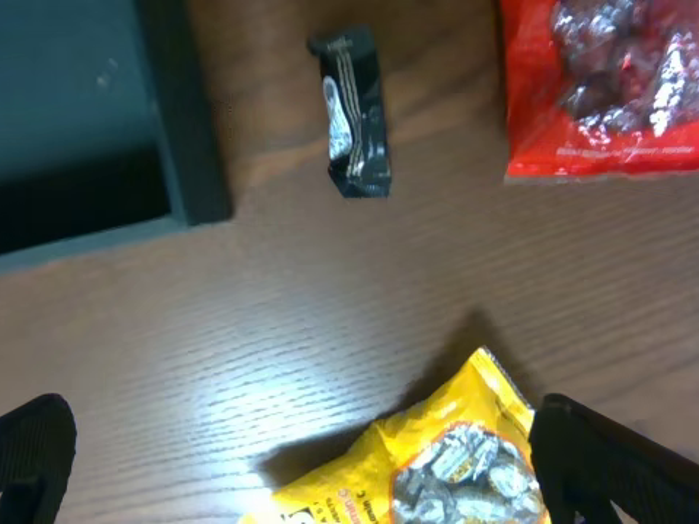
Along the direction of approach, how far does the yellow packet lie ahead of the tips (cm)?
10.2 cm

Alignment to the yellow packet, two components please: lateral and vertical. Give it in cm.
6.8 cm right / 12.4 cm down

